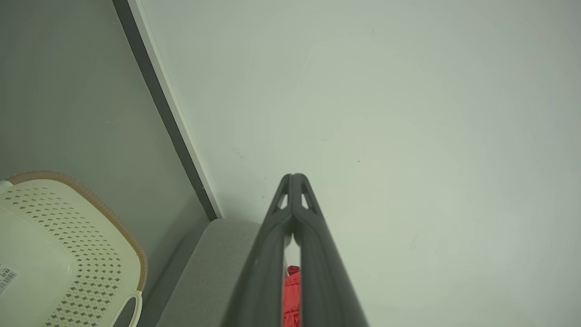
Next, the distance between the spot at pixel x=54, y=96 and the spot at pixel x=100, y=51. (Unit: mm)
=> About 167 millimeters
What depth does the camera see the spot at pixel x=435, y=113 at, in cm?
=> About 55.4 centimeters
